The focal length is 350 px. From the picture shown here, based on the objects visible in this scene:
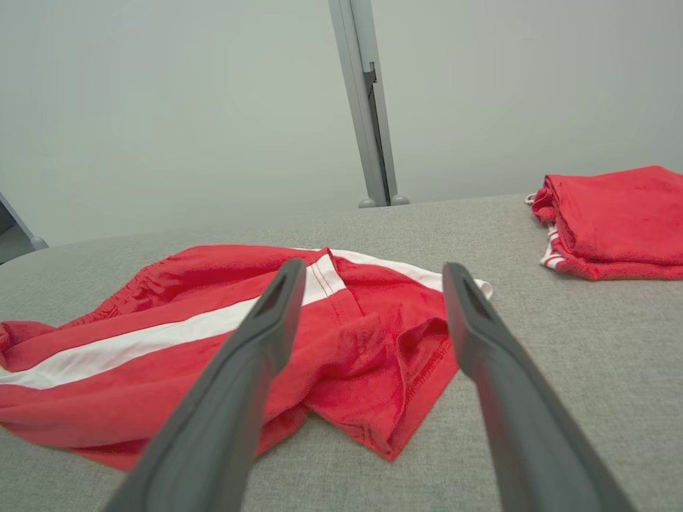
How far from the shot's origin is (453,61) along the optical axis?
0.562 metres

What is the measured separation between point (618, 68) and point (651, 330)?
0.527 metres

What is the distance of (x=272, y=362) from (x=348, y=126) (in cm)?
64.3

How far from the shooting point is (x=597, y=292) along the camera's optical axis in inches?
9.27

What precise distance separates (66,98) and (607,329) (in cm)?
100.8

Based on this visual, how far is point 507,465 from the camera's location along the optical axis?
6.0cm

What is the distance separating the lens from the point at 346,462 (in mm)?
187

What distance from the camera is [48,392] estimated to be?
0.806ft

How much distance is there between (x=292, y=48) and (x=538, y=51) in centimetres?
41.1

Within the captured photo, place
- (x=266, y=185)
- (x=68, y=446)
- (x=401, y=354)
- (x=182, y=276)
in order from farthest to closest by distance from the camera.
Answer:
(x=266, y=185)
(x=182, y=276)
(x=68, y=446)
(x=401, y=354)

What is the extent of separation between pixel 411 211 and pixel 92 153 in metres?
0.791

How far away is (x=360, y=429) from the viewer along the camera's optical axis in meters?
0.185

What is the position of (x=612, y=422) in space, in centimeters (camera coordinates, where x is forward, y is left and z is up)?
(16.8, -14.2, -8.8)

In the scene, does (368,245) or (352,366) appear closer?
(352,366)

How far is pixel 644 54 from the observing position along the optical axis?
0.487m

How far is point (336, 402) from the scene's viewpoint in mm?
199

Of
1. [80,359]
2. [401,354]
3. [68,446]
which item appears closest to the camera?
[401,354]

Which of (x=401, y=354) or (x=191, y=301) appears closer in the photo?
(x=401, y=354)

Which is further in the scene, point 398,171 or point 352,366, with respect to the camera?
point 398,171

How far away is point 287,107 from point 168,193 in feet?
1.233

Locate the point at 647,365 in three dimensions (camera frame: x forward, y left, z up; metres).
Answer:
(0.185, -0.180, -0.065)

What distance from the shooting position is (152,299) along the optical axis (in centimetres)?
33.2

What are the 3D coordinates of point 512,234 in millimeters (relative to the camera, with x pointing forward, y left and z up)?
(321, -164, 21)
